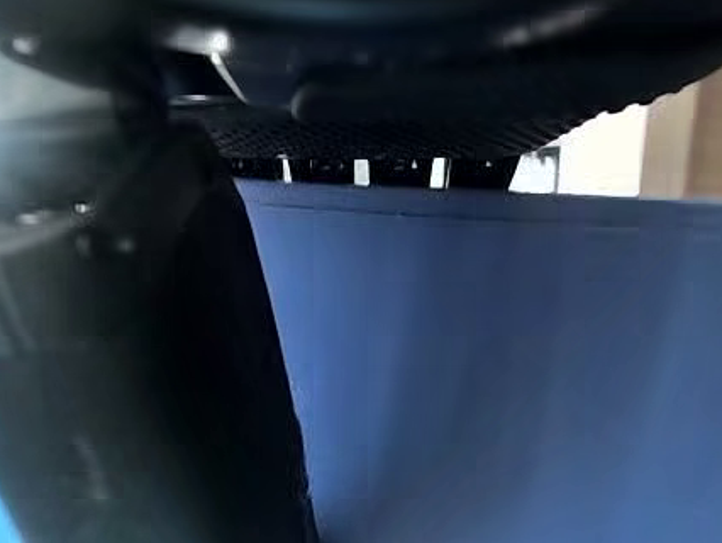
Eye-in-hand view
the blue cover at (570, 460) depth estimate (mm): 87
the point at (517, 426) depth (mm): 88
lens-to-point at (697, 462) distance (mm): 86
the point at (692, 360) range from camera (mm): 87
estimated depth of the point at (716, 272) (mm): 86
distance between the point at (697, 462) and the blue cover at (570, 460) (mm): 22
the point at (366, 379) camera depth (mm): 91
